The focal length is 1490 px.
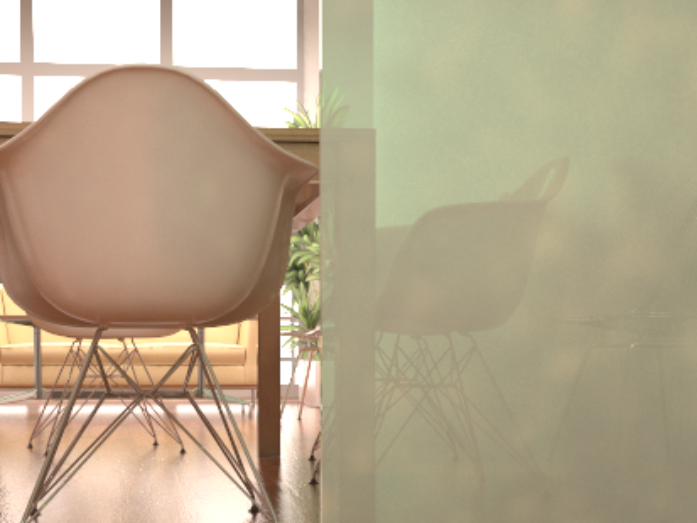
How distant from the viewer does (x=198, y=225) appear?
2803 millimetres

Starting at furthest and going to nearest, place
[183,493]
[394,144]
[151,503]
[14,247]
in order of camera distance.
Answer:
1. [183,493]
2. [151,503]
3. [14,247]
4. [394,144]

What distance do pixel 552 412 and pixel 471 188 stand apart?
27cm

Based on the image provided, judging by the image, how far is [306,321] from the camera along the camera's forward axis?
414 inches

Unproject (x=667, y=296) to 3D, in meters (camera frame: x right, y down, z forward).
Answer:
(0.36, 0.04, 1.71)

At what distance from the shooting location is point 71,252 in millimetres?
2797

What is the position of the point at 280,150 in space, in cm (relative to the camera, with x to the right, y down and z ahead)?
(-13, -20, 284)

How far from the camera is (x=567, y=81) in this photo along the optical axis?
1708 mm

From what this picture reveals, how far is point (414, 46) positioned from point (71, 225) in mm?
1258

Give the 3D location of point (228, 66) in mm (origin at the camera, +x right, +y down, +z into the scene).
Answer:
(-895, -1431, 11462)

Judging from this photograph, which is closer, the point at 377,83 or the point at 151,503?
the point at 377,83

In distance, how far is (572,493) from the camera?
66.2 inches

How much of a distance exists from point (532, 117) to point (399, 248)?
8.2 inches

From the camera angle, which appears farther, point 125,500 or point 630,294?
point 125,500

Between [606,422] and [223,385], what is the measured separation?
787 centimetres

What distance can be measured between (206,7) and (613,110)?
9990 millimetres

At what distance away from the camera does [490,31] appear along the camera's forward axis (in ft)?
5.57

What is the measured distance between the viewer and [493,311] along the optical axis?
1.68 meters

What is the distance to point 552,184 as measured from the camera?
5.57 feet

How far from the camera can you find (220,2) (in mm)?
11485

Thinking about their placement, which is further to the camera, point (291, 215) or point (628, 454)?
point (291, 215)

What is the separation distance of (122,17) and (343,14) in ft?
32.7

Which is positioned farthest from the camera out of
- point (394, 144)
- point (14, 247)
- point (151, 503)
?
point (151, 503)
